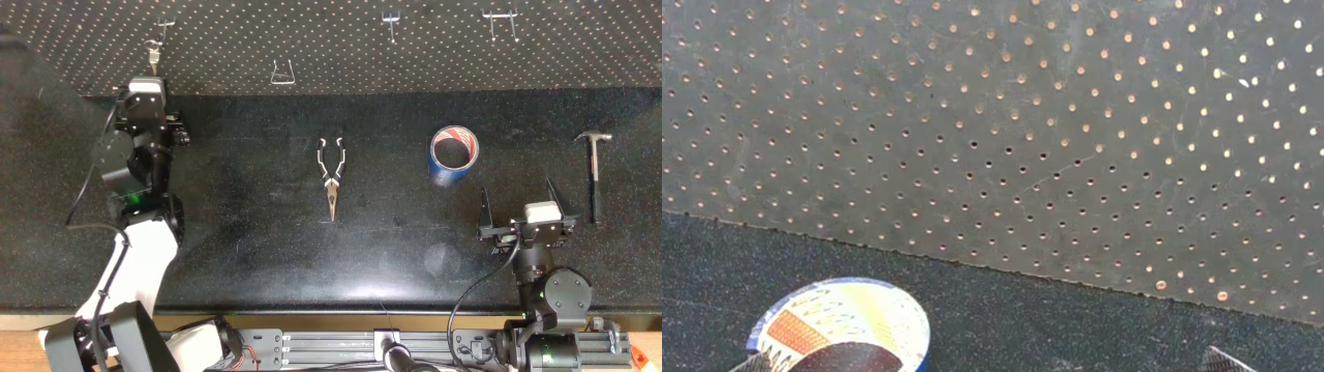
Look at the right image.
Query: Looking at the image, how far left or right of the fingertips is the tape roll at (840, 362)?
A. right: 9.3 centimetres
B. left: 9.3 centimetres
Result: B.
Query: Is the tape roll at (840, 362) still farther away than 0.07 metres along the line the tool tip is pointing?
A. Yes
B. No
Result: A.
